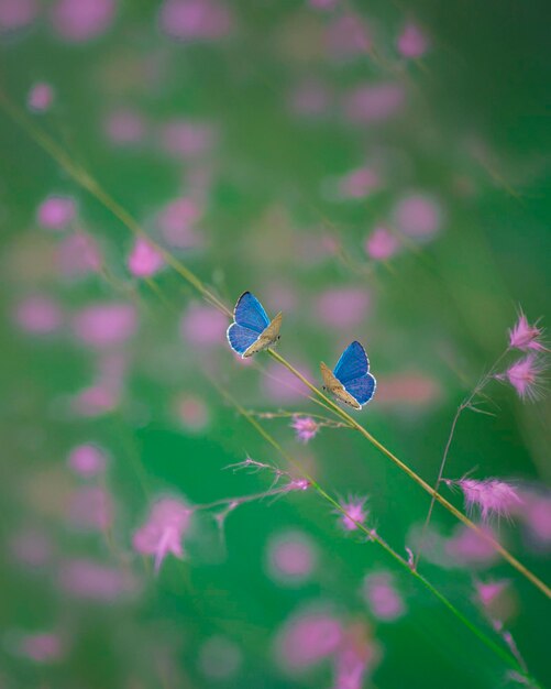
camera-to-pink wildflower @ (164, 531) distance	33.0 cm
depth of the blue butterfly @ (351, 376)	28.6 cm
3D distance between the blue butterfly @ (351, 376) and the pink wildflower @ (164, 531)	9.6 cm
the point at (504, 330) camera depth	31.0 cm
